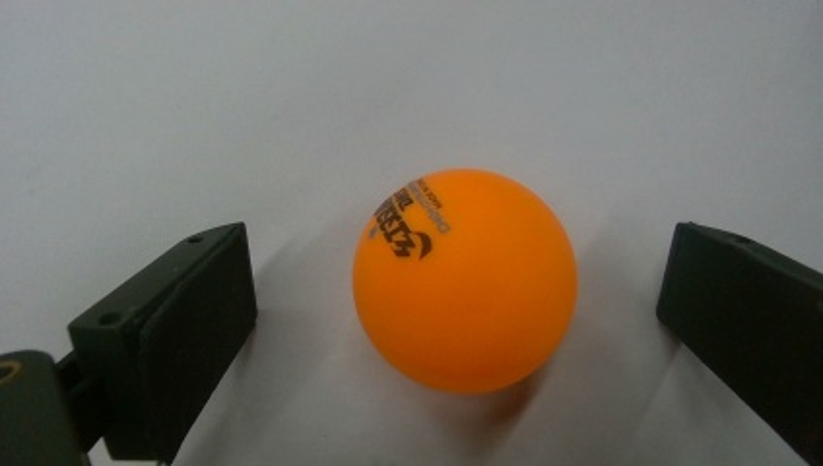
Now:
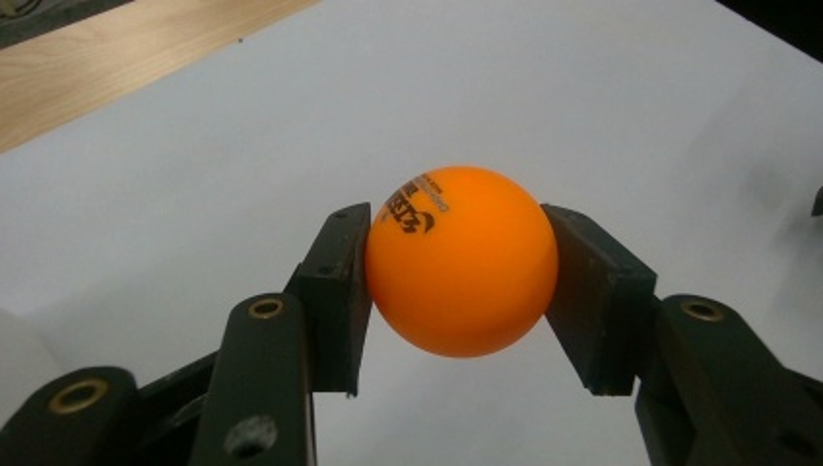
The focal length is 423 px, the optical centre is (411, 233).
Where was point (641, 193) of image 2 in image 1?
[712, 129]
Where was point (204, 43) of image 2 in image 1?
out of view
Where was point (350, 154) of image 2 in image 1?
[11, 166]
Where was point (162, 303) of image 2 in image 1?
out of view
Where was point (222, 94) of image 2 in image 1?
out of view
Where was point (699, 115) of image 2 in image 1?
out of view
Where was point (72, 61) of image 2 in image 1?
out of view
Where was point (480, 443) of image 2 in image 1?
out of view
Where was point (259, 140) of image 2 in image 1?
out of view
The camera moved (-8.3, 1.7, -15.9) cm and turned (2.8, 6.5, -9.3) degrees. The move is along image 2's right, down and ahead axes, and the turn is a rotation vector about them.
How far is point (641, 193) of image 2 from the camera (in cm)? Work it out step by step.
In image 1: (712, 129)
Lens distortion: small
With the camera's turn undone = (712, 129) rotated by (-2.8, -6.5, 9.3) degrees = (653, 199)
Disparity in x = 653 - 641 = 12 px
Pixels from centre = 653 - 411 = 242 px
Depth = (focal length * move right - pixels from centre * move ahead) / disparity = (423 * (-8.3) - 242 * (-15.9)) / 12 = (-3510.9 - (-3847.8)) / 12 = 336.9 / 12 = 28.1 cm
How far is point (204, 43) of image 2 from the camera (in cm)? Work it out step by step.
In image 1: out of view, so can't triangulate
Depth ~ 32.2 cm
